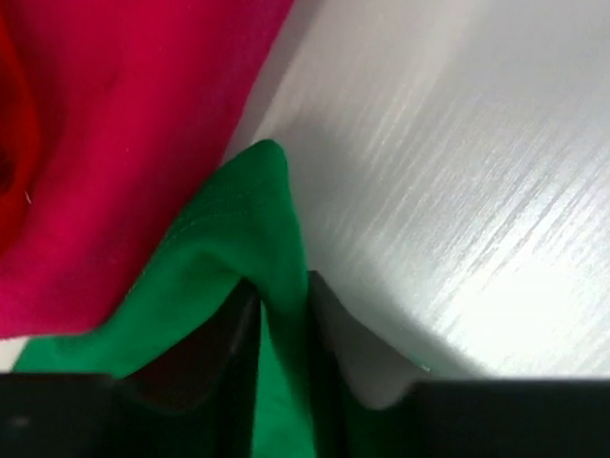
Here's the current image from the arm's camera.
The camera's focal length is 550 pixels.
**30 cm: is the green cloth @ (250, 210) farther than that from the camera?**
nope

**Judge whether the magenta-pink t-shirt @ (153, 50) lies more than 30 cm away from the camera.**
nope

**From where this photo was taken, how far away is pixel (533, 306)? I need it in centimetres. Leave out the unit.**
16.8

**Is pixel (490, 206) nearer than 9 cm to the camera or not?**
nope

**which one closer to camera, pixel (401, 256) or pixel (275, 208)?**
pixel (275, 208)

